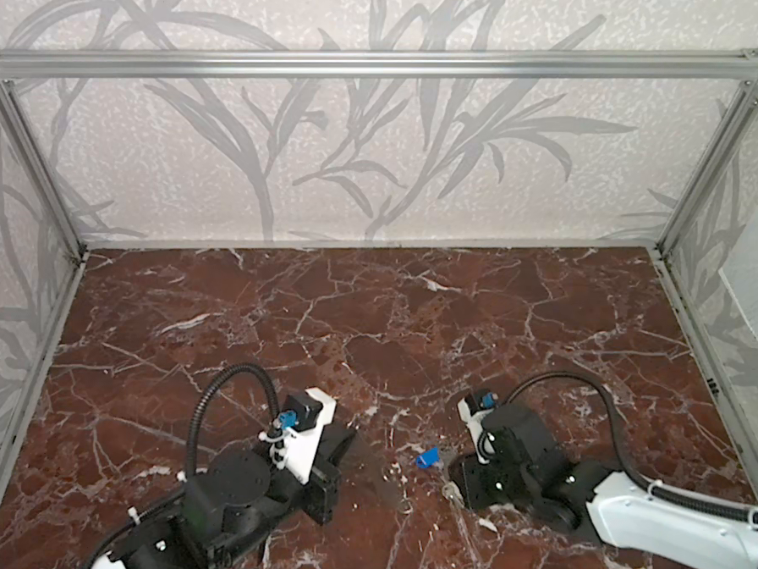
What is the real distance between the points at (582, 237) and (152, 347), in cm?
87.4
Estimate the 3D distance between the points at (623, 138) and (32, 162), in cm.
103.6
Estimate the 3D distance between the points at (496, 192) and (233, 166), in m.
0.50
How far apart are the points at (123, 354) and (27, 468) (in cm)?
23.1
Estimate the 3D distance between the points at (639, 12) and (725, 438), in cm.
66.9
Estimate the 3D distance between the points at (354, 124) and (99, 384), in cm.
61.8
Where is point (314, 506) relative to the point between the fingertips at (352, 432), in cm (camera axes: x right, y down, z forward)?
-4.1, 6.2, -7.6
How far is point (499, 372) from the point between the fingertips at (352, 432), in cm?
41.4
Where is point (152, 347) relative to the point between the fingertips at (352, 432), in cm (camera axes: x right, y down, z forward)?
-34.5, -7.2, 35.7
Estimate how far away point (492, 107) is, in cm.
105.8
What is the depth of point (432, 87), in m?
1.03
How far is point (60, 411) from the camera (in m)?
1.00
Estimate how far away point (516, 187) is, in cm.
119.1
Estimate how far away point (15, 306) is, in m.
1.08
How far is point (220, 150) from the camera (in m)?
1.11
